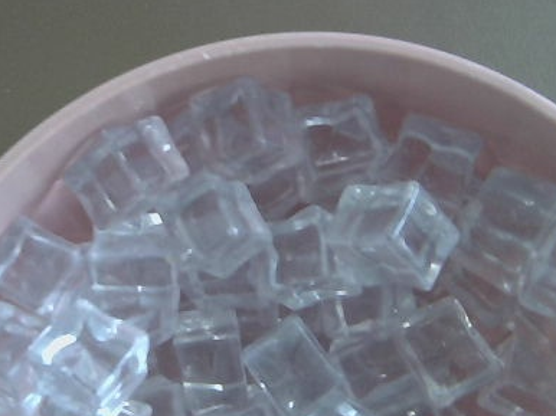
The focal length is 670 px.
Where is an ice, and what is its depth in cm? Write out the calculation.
Pixel: (88, 357)
Endpoints: (39, 335), (136, 388)
Size in pixels = √((136 − 39)² + (388 − 335)²) = 111 px
Actual size ≈ 3.1 cm
Distance from the camera = focal length × actual size ÷ size in pixels = 670 × 3.1 ÷ 111 = 18.7 cm
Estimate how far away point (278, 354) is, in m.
0.19
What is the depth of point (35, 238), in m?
0.18
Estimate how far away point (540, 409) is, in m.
0.18
